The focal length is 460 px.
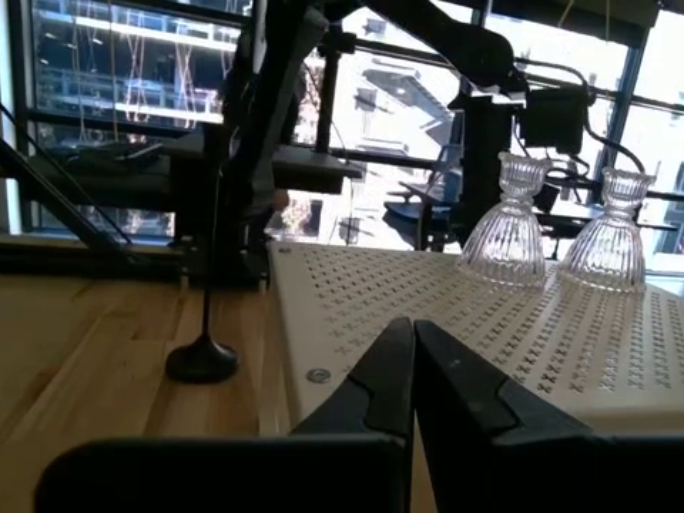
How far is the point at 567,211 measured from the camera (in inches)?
108.06

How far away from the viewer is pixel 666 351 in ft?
0.801

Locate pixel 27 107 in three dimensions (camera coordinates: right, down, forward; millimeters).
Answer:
(-2247, -1068, 3422)

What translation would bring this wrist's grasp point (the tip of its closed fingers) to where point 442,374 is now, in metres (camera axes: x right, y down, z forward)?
(-0.002, 0.001, -0.034)

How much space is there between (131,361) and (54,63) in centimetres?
371.5

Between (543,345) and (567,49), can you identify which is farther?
(567,49)

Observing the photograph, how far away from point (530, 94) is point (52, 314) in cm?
59.1

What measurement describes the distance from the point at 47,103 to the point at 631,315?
4076mm

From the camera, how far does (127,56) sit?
3366 millimetres

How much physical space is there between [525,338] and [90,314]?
0.501 meters

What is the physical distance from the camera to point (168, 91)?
3449mm

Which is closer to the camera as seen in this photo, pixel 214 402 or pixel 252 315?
pixel 214 402

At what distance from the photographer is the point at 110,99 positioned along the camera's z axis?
344.9 centimetres

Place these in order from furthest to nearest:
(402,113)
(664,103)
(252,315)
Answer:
(664,103) > (402,113) > (252,315)

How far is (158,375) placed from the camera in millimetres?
449

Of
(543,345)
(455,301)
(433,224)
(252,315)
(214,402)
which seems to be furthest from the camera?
(433,224)

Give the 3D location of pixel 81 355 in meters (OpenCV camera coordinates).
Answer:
(-0.255, 0.098, 0.467)

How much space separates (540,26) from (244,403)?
13.549ft

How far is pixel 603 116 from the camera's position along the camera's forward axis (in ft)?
12.845

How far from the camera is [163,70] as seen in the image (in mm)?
3406

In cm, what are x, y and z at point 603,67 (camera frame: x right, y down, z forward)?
(225.7, -163.0, 377.3)

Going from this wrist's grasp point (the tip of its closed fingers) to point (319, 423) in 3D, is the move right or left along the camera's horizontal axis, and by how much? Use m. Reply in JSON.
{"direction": "left", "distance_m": 0.021}

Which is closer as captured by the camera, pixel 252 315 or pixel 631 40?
pixel 252 315

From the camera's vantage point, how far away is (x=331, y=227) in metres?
3.553

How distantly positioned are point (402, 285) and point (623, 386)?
0.138 meters

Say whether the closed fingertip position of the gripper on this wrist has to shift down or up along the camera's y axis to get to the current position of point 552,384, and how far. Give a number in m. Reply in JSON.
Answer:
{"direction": "down", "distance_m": 0.038}

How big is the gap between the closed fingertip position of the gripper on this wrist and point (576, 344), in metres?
0.175
